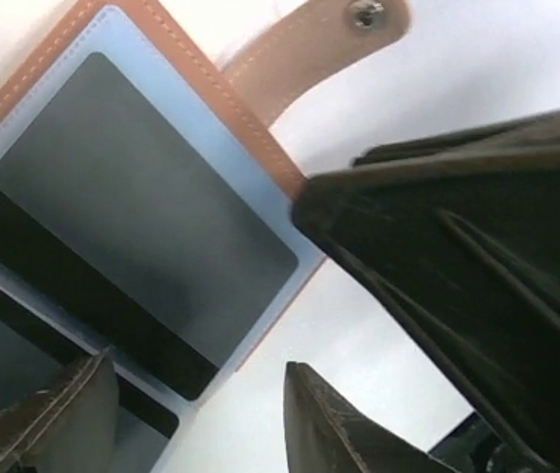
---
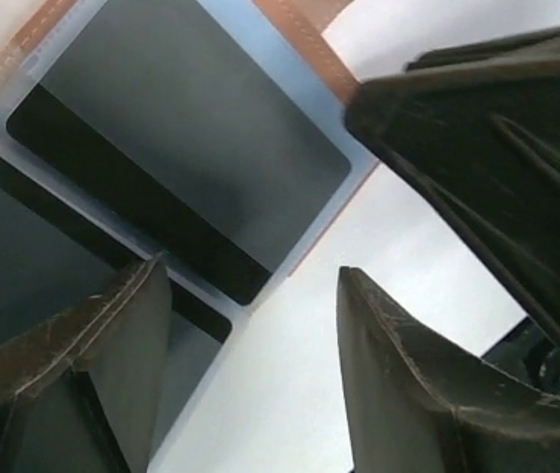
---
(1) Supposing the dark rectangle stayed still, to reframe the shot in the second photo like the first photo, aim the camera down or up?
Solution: up
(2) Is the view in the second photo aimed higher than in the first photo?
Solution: no
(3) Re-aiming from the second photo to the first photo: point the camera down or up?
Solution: up
